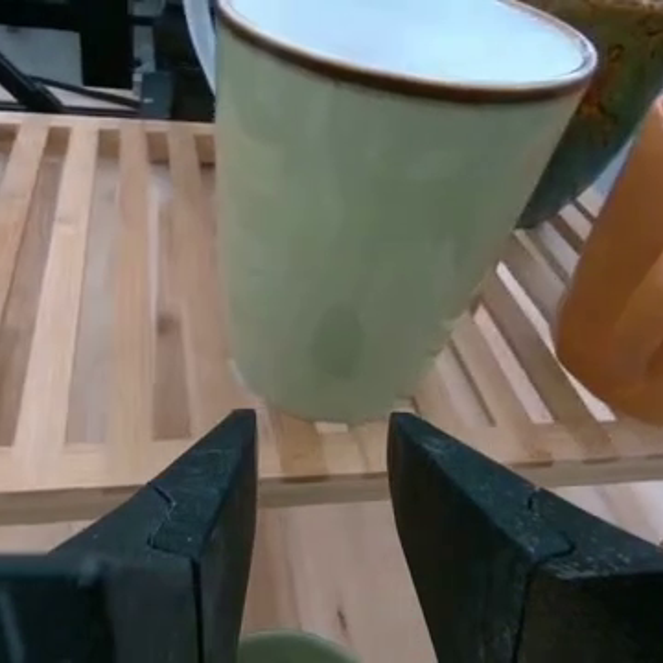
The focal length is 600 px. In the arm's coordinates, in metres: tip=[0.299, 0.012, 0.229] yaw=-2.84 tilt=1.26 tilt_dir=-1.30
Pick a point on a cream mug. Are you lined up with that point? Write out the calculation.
Cream mug: pixel (382, 203)
Going straight down, the gripper lands at: (276, 636)
Error right in the picture ≈ 0.015 m
Error up in the picture ≈ 0.061 m
Picture right, in the arm's axes = (cos(yaw), sin(yaw)) = (cos(-2.84), sin(-2.84)) = (-0.955, -0.297)
Picture up, in the arm's axes = (-sin(yaw), cos(yaw)) = (0.297, -0.955)
Move = error right * picture right + error up * picture up = 0.015 * (-0.955, -0.297) + 0.061 * (0.297, -0.955) = (0.004, -0.063) m
Goal = tip + move = (0.299, 0.012) + (0.004, -0.063) = (0.303, -0.051) m
Distance to move = sqrt(0.004^2 + (-0.063)^2) = 0.063 m
Lined up (within 0.02 m)? 0.063 >= 0.02, so no
